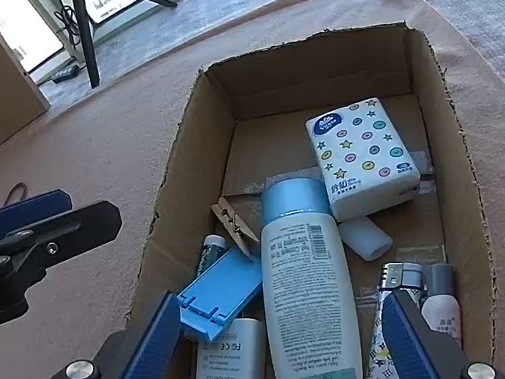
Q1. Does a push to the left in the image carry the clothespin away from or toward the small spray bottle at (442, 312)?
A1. away from

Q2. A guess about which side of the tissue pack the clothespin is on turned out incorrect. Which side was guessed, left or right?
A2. right

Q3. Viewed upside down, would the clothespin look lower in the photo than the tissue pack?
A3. no

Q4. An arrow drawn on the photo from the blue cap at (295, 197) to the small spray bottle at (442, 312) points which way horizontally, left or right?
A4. right

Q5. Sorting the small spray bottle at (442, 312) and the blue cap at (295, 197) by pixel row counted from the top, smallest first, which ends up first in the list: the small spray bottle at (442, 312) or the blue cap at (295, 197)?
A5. the blue cap

